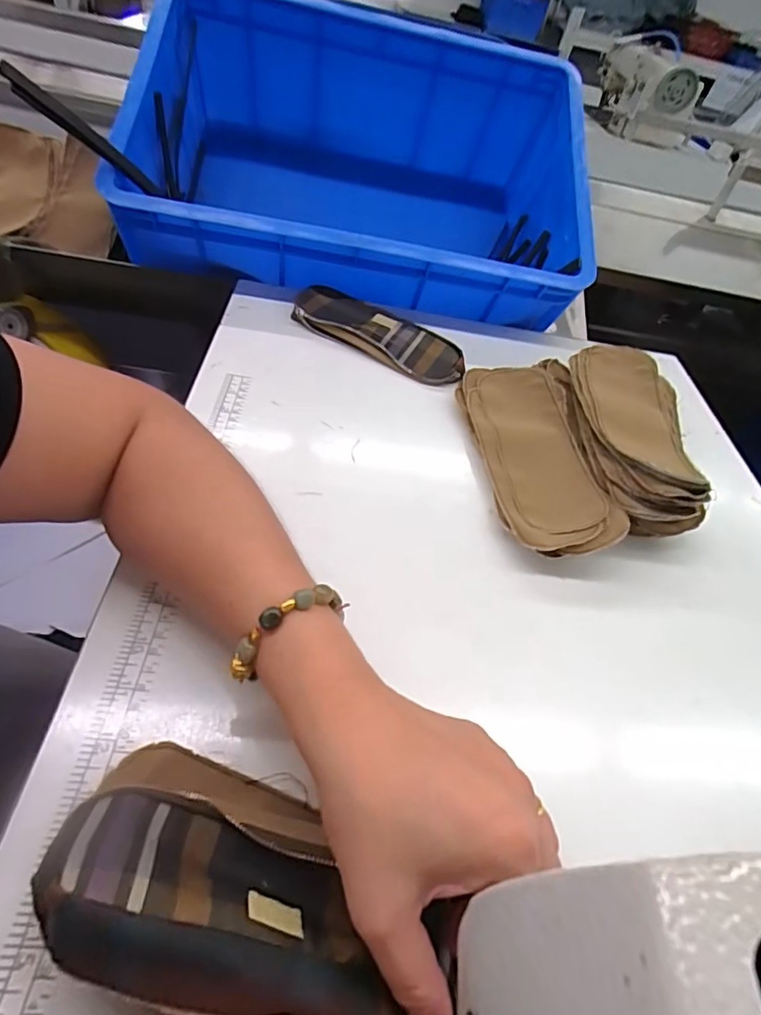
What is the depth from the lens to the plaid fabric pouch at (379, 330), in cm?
55.5
